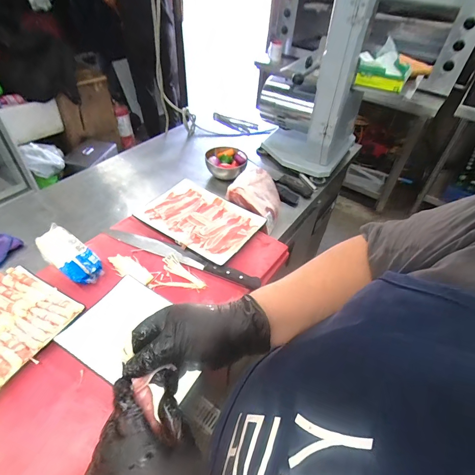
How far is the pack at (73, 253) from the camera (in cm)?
66.8
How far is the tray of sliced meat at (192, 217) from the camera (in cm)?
79.5
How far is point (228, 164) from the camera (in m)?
1.000
